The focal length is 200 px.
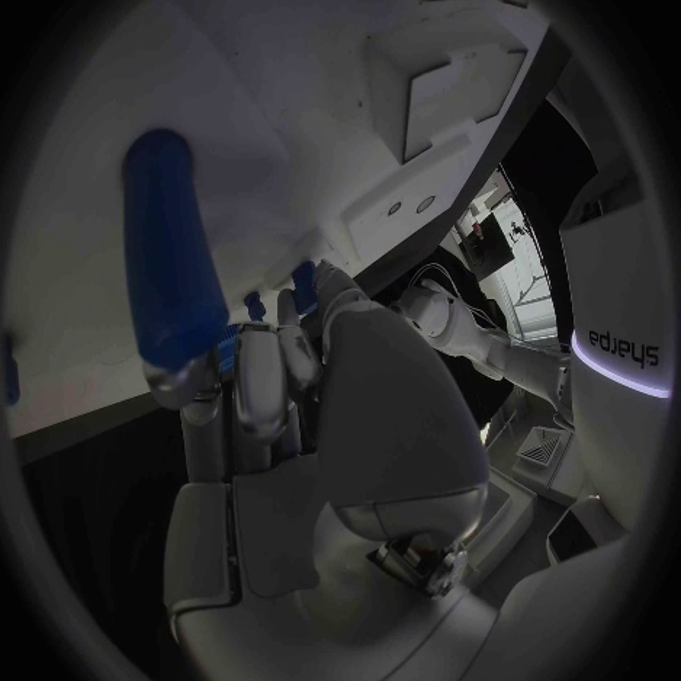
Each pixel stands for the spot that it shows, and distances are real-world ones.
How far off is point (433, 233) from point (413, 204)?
0.840 feet

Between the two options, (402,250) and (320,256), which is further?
(402,250)

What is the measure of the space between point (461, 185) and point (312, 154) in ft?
0.693

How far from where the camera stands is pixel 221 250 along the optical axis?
0.082 m

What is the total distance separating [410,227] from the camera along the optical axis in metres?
0.212

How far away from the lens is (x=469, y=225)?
4.874 feet

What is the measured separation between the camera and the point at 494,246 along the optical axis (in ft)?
4.315

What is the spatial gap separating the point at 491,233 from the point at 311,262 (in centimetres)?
191.3

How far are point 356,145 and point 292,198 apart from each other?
0.037 m

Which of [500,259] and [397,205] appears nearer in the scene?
[397,205]

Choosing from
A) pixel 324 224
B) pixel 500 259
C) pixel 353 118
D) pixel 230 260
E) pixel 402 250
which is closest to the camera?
pixel 353 118

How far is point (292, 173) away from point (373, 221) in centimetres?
8.6

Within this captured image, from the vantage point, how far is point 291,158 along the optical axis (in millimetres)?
64

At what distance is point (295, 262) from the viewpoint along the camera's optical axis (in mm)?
127

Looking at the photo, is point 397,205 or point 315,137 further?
point 397,205

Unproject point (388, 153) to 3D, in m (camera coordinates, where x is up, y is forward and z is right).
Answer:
(0.085, 0.090, 0.028)

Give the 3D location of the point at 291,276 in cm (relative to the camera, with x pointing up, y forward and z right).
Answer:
(3.8, 13.9, -3.6)

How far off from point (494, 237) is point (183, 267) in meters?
1.983

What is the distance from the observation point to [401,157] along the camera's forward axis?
67 millimetres

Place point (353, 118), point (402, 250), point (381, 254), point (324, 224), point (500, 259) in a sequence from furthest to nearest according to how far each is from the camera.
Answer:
point (500, 259) → point (402, 250) → point (381, 254) → point (324, 224) → point (353, 118)

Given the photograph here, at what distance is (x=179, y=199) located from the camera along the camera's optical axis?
0.023m

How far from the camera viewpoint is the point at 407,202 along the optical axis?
0.142m

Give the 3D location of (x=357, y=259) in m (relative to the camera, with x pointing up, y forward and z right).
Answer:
(0.076, 0.221, 0.021)
